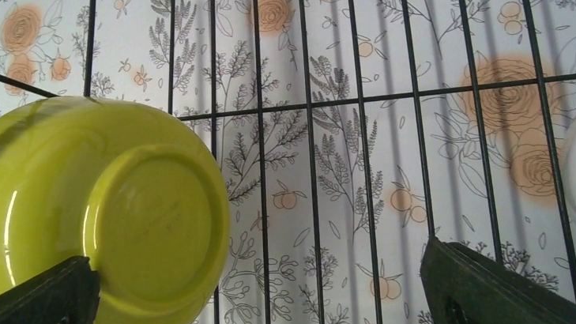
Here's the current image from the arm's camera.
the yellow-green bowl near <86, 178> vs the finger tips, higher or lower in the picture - higher
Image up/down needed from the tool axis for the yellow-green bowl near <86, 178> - up
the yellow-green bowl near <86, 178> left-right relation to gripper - left
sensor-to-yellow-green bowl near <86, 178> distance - 10cm
